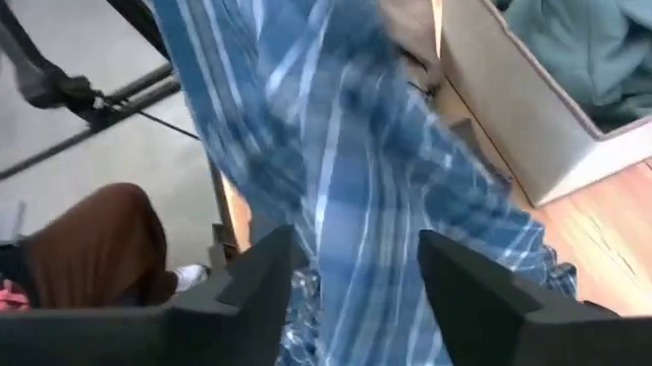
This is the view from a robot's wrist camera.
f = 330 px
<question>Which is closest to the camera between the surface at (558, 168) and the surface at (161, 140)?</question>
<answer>surface at (558, 168)</answer>
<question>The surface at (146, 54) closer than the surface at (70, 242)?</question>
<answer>No</answer>
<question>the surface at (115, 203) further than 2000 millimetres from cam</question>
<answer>No</answer>
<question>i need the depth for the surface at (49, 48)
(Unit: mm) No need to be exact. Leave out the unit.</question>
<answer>2226</answer>
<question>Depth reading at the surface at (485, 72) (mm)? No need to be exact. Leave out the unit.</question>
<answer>419</answer>
